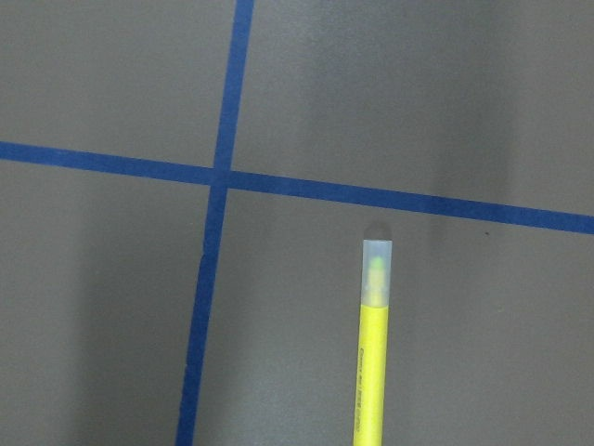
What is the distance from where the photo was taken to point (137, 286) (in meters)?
0.25

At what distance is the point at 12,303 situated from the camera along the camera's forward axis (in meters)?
0.25

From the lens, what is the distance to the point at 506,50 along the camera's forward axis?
0.780 ft

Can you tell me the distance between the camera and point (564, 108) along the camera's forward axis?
0.24 meters

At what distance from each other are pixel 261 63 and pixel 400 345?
0.586 feet

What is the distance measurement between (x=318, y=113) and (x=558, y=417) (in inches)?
8.73

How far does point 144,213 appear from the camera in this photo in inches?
9.71

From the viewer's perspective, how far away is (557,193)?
240 millimetres

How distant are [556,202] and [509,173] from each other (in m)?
0.03

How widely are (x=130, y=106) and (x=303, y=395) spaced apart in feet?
0.64

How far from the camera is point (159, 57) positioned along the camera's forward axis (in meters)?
0.24

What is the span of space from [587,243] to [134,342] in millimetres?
266

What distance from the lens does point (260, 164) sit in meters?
0.24

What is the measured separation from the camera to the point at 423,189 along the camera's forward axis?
0.24 m

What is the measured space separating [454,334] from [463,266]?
0.04 metres

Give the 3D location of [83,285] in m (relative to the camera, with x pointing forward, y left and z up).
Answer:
(0.249, 0.124, -0.037)

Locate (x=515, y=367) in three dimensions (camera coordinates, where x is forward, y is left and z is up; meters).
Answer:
(0.244, -0.125, -0.084)

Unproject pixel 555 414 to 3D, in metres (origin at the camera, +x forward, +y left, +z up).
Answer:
(0.245, -0.149, -0.111)
